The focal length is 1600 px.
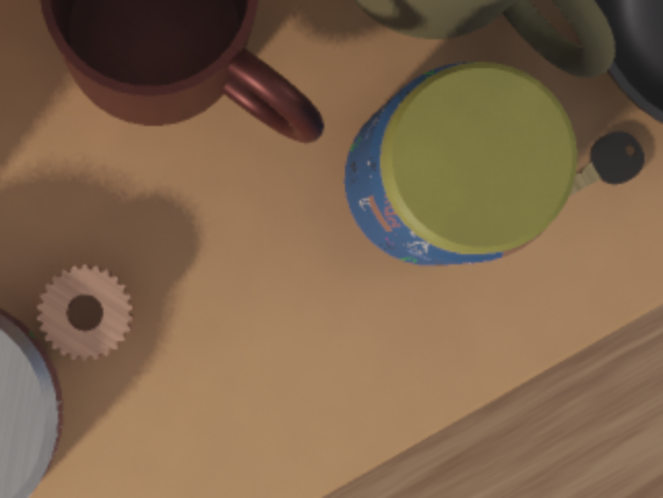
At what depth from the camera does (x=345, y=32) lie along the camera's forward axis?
59.0 centimetres

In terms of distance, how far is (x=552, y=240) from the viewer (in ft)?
1.953

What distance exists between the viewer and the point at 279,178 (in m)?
0.586

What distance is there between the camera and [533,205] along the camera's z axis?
490mm

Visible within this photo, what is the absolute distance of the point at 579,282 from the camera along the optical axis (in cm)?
59.6

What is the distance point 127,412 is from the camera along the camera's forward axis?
57.9 cm

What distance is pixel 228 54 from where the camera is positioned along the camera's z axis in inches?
19.38

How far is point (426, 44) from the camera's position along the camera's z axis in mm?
592

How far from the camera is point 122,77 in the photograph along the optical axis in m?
0.578
